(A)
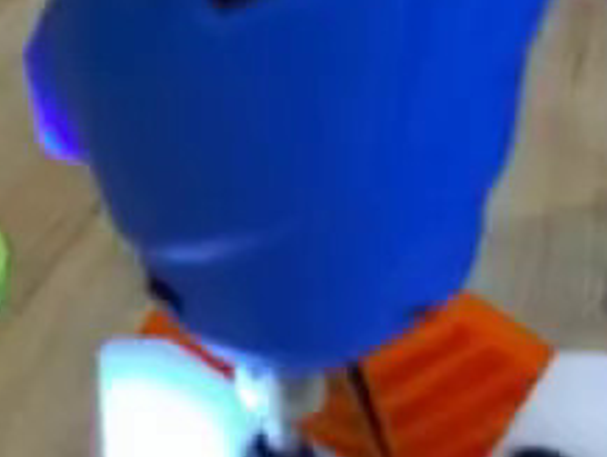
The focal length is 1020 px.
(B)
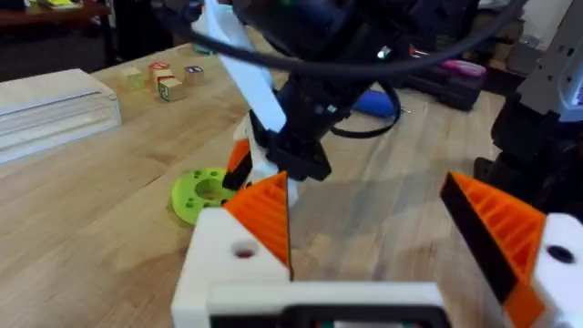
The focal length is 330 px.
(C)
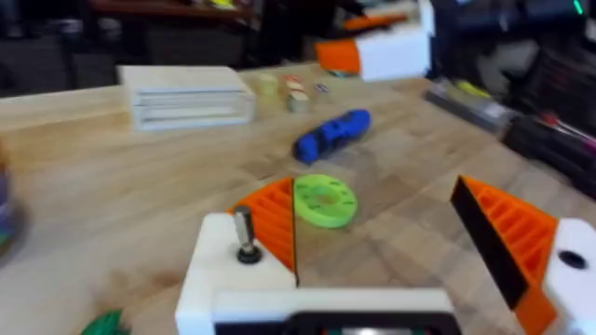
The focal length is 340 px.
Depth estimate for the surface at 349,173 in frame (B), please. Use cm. 48.4 cm.
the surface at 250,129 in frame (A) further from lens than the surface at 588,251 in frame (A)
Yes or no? No.
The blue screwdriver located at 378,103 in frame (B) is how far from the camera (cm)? 62.0 cm.
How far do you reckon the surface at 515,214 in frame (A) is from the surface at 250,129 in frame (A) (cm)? 43.3 cm.
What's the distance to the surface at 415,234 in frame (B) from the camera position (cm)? 40.0 cm.
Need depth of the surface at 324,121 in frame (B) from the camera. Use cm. 27.6 cm.
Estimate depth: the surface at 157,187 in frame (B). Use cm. 40.7 cm.
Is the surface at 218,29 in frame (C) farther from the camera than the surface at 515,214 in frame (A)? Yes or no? Yes.
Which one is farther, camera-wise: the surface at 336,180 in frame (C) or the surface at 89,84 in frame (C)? The surface at 89,84 in frame (C).
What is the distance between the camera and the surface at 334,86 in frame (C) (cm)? 80.5 cm.
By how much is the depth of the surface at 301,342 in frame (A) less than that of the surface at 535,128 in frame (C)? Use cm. 58.2 cm.
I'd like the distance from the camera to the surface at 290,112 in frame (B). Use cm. 27.4 cm.
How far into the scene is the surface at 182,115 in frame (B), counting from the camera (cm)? 55.2 cm.
